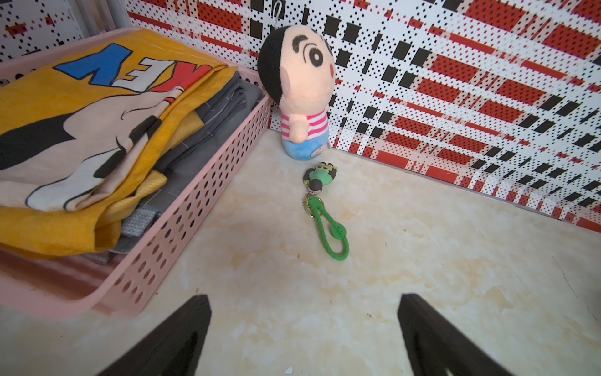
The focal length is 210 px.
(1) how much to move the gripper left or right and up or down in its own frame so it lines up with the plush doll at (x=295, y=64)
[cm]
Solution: left: 1.0 centimetres, up: 9.5 centimetres
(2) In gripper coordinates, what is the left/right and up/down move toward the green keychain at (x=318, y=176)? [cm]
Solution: right: 2.2 centimetres, down: 4.7 centimetres
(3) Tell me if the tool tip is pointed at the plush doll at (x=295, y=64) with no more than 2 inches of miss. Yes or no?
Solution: no
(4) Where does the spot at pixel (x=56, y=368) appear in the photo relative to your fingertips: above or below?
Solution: below
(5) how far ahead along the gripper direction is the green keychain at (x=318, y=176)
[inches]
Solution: 9.1 inches
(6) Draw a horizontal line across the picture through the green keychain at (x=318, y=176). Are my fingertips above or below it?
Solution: below
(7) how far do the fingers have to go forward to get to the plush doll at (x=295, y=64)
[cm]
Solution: 21.9 centimetres
